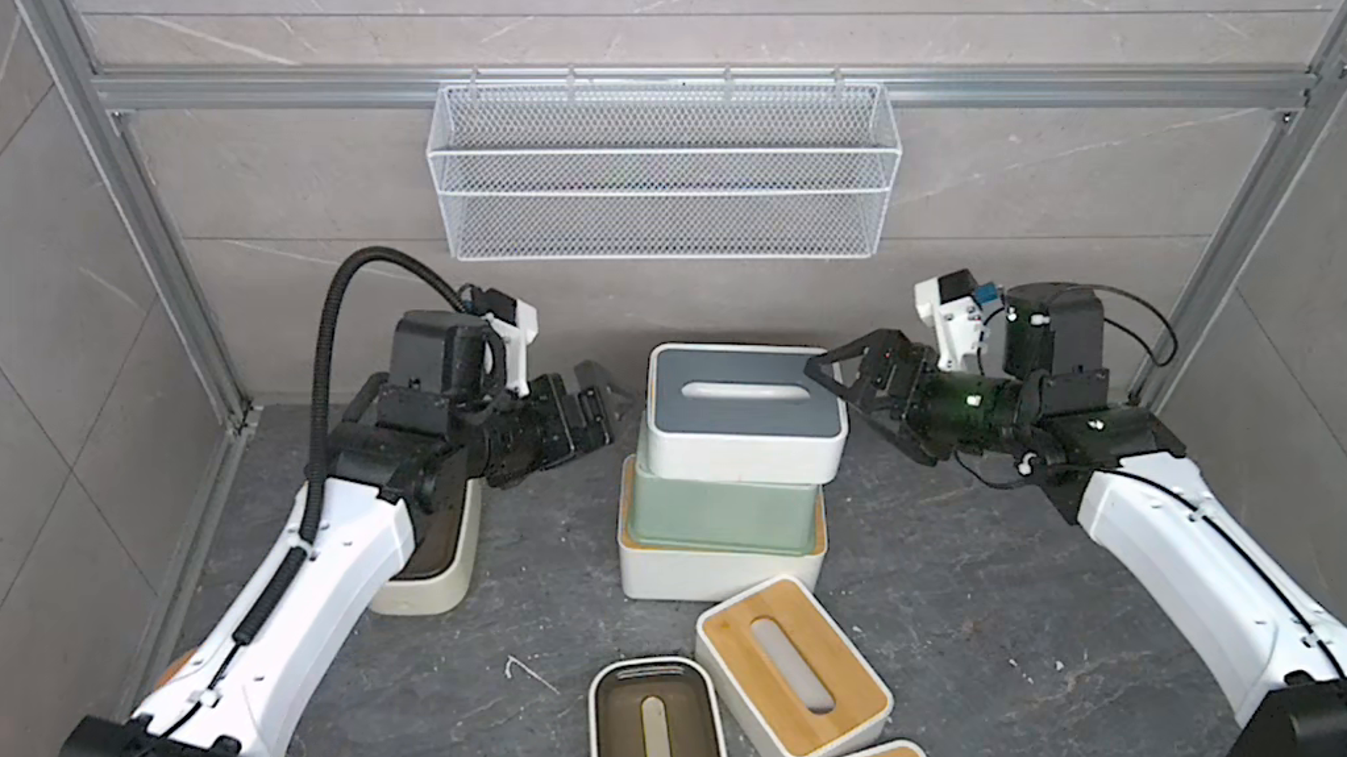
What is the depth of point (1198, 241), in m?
1.100
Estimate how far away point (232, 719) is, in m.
0.460
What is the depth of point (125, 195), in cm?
100.0
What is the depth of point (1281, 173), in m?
0.991
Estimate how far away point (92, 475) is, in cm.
95.5
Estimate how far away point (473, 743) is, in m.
0.942
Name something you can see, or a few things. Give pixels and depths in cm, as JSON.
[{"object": "green square tissue box", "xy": [710, 515], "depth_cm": 104.9}, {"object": "bamboo-lid tissue box", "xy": [772, 657], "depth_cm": 97.5}, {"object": "white wire mesh basket", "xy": [558, 186], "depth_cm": 102.4}, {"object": "large white bamboo-lid tissue box", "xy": [669, 575], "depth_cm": 99.5}]
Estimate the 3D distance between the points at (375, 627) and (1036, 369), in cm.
70.4
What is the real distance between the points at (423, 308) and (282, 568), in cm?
25.8
